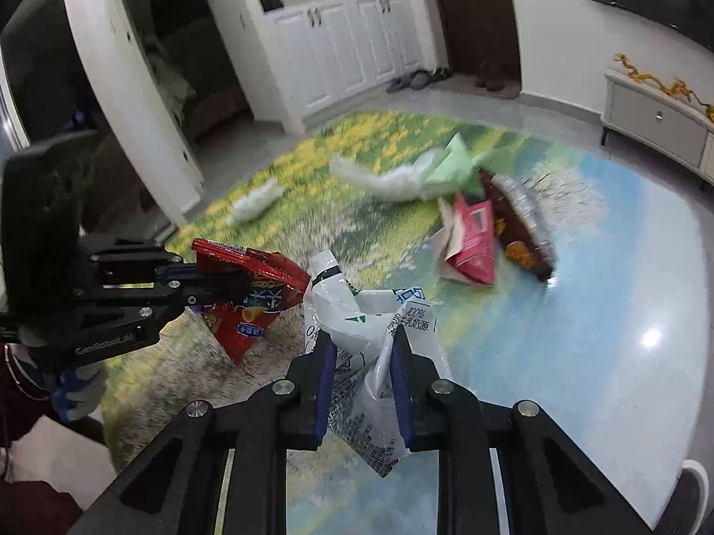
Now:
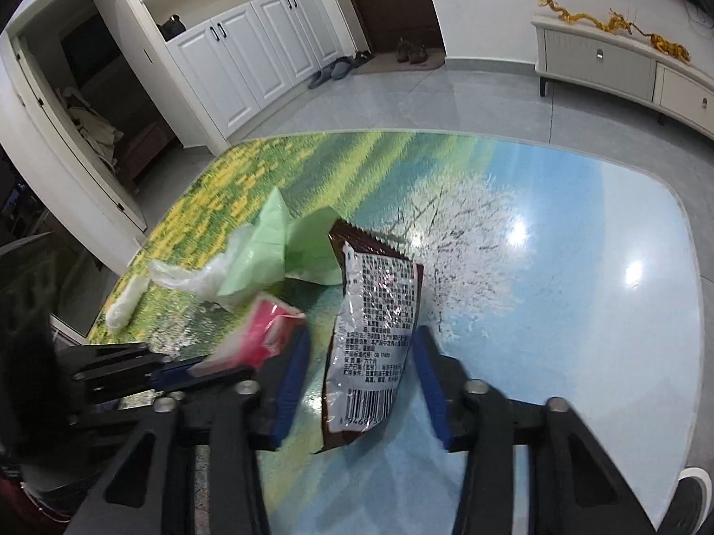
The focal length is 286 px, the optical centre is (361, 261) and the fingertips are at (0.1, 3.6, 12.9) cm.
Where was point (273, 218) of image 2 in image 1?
[462, 149]
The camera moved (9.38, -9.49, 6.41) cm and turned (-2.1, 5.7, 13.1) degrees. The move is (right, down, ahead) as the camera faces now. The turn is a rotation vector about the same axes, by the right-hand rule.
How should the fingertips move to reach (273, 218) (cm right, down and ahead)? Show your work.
In image 1: (462, 149)
Lens distortion: too large to triangulate
Estimated depth ≈ 16.5 cm
Right of the camera ≈ -5.3 cm
Down from the camera ≈ -2.6 cm
From the fingertips = (right, down, depth) - fingertips = (-5.3, -2.6, 16.5) - (0.1, 3.6, 12.9) = (-5.4, -6.2, 3.6) cm
Between the fingers? no
